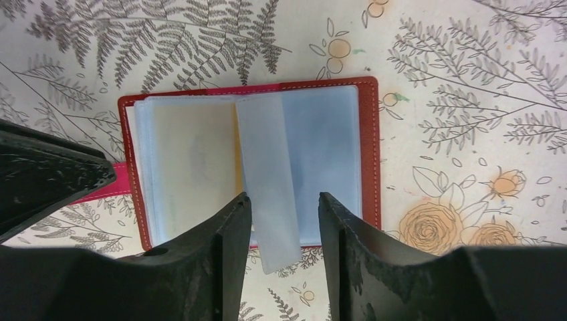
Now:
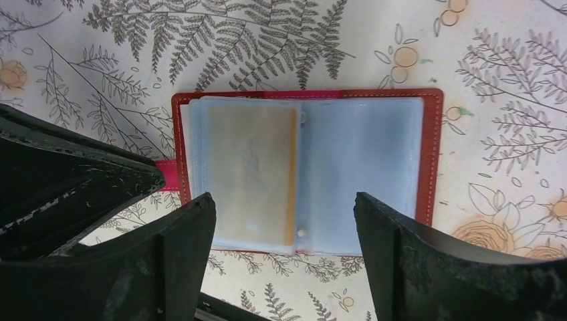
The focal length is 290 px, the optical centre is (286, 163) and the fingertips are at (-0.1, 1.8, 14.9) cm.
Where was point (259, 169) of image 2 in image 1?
[207, 165]
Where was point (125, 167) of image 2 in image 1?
[63, 158]
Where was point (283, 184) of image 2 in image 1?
[231, 179]
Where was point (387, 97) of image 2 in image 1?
[324, 87]
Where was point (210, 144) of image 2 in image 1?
[158, 143]
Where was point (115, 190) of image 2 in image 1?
[52, 184]
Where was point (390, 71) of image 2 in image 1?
[325, 62]
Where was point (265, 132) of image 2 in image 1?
[208, 127]
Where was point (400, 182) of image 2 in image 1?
[345, 171]
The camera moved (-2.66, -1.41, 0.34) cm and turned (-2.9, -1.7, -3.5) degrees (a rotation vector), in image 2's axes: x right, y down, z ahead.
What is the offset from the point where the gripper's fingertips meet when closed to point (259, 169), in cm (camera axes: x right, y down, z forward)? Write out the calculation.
In image 1: (207, 165)
Lens distortion: small
Corrected for the turn = (207, 165) rotated by (2.9, 1.7, 3.5) degrees = (217, 146)
Parallax in x = 217 - 259 = -42 px
Pixels from centre = 217 - 286 = -69 px
Depth = (focal length * move right - pixels from centre * move ahead) / parallax = (290 * (-2.66) - (-69) * 0.34) / (-42) = (-771.4 - (-23.46)) / (-42) = -747.94 / (-42) = 17.8 cm
Right of the camera = (x - centre x) * depth / focal length = (259 - 286) * 17.8 / 290 = -1.7 cm
Down from the camera = (y - centre y) * depth / focal length = (169 - 163) * 17.8 / 290 = 0.4 cm
From the fingertips = (right, down, depth) - fingertips = (-1.7, 0.4, 17.8) - (-0.1, 1.8, 14.9) = (-1.6, -1.4, 2.9) cm
Is that point where the fingertips would close? no
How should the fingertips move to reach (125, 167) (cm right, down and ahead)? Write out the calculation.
In image 1: (63, 158)
Lens distortion: small
Corrected for the turn = (63, 158) rotated by (2.9, 1.7, 3.5) degrees = (77, 130)
Parallax in x = 77 - 125 = -48 px
Pixels from centre = 77 - 286 = -209 px
Depth = (focal length * move right - pixels from centre * move ahead) / parallax = (290 * (-2.66) - (-209) * 0.34) / (-48) = (-771.4 - (-71.06)) / (-48) = -700.34 / (-48) = 14.6 cm
Right of the camera = (x - centre x) * depth / focal length = (125 - 286) * 14.6 / 290 = -8.1 cm
Down from the camera = (y - centre y) * depth / focal length = (167 - 163) * 14.6 / 290 = 0.2 cm
From the fingertips = (right, down, depth) - fingertips = (-8.1, 0.2, 14.6) - (-0.1, 1.8, 14.9) = (-8.0, -1.6, -0.3) cm
Is that point where the fingertips would close? no
